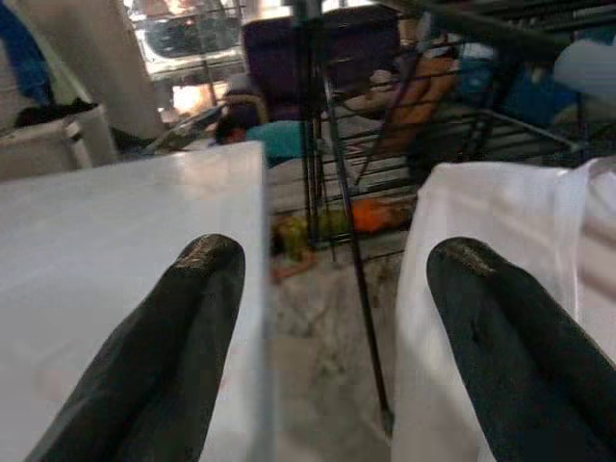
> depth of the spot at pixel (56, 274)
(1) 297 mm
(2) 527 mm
(1) 297 mm
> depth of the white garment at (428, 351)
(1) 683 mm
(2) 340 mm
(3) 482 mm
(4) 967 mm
(3) 482 mm
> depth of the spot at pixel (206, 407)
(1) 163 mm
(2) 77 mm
(2) 77 mm
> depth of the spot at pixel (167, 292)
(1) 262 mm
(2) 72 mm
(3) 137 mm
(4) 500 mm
(2) 72 mm
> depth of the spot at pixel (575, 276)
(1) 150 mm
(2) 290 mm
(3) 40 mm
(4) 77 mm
(2) 290 mm
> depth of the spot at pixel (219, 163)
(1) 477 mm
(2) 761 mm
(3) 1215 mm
(1) 477 mm
